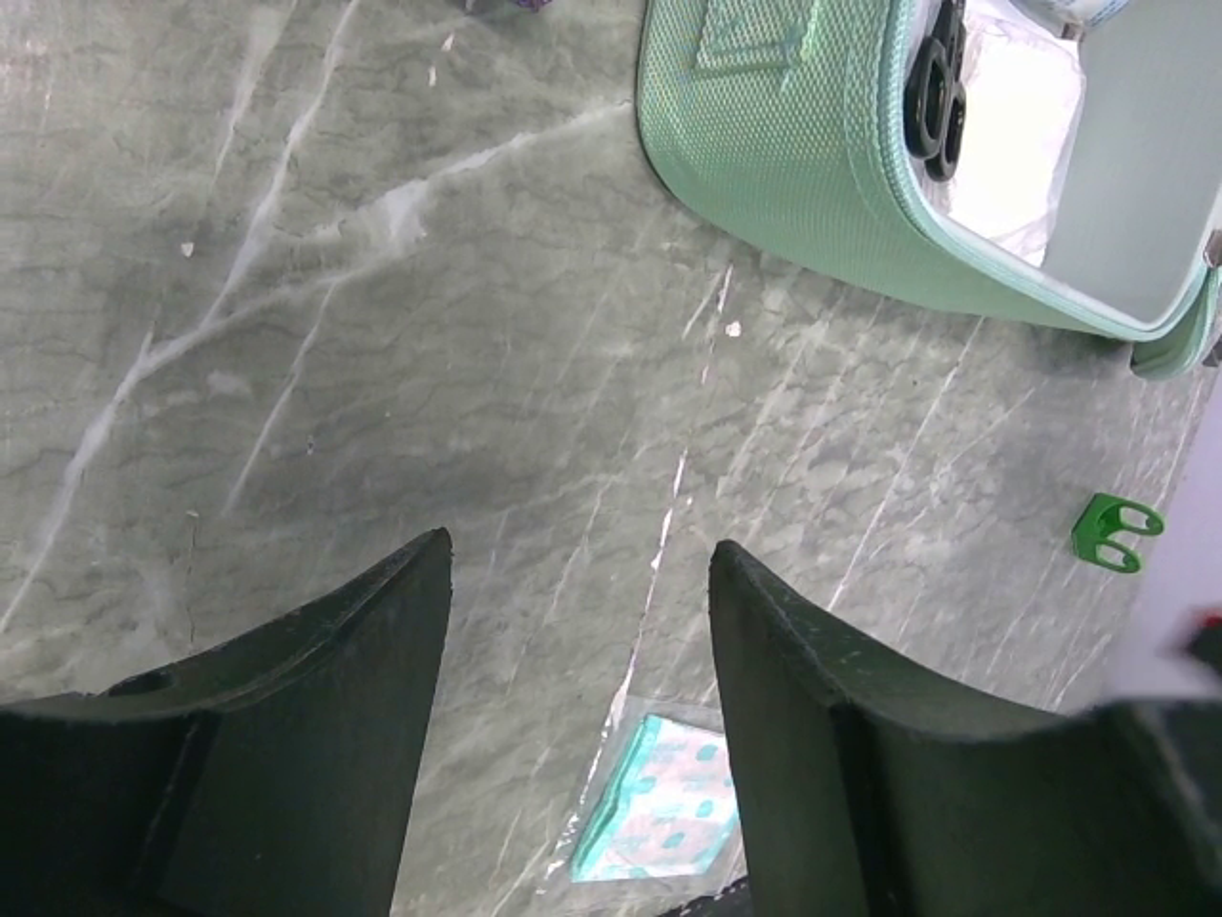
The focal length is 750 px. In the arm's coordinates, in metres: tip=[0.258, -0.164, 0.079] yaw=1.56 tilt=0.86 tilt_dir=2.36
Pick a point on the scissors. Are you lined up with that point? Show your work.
Scissors: at (936, 96)
Where the gripper would land if lowered vertically: (428, 468)
Error right in the picture: about 0.158 m
Error up in the picture: about 0.103 m
Picture right, in the arm's axes = (cos(yaw), sin(yaw)) = (cos(1.56), sin(1.56)) = (0.011, 1.000)
Picture up, in the arm's axes = (-sin(yaw), cos(yaw)) = (-1.000, 0.011)
Move = error right * picture right + error up * picture up = 0.158 * (0.011, 1.000) + 0.103 * (-1.000, 0.011) = (-0.101, 0.159) m
New position = tip + move = (0.258, -0.164) + (-0.101, 0.159) = (0.157, -0.005) m
Distance to move = sqrt((-0.101)^2 + 0.159^2) = 0.188 m
Lined up (within 0.02 m)? 0.188 >= 0.02, so no
